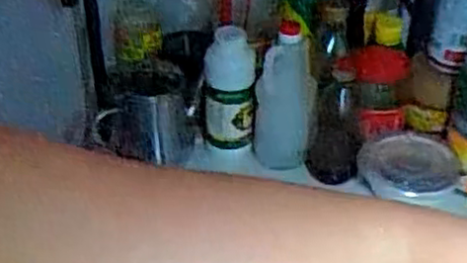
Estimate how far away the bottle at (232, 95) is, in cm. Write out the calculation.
Edges: (229, 24), (229, 149)
True size ≈ 17.6 cm
Size in pixels = 149 - 24 = 125 px
Focal length ≈ 700 px
Depth = focal length · true size / size in pixels = 700 · 17.6 / 125 = 98.6 cm
